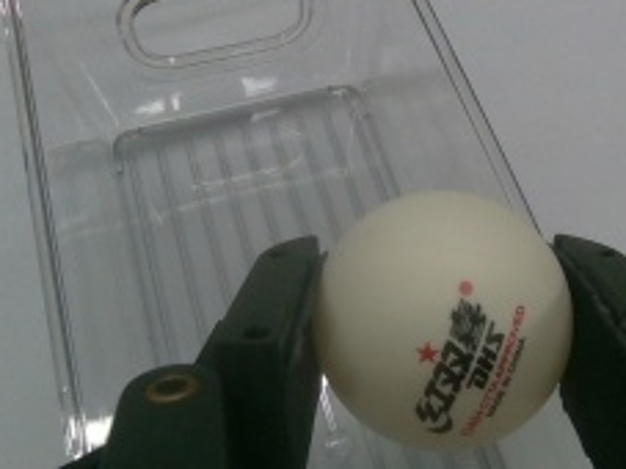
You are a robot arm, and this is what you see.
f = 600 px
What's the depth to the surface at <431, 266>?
2.8 in
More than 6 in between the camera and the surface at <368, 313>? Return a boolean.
false
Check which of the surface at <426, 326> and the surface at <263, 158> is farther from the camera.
the surface at <263, 158>
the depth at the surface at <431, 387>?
2.9 in
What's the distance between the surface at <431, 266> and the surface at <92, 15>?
5.6 in
